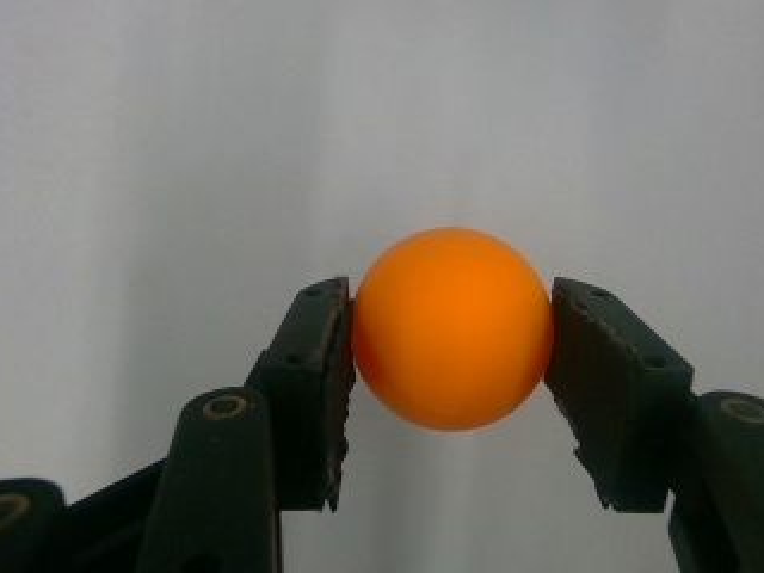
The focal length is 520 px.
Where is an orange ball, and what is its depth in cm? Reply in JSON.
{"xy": [452, 318], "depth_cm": 7.9}
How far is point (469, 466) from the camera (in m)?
0.166
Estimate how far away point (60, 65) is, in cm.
18.5
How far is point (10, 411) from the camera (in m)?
0.179
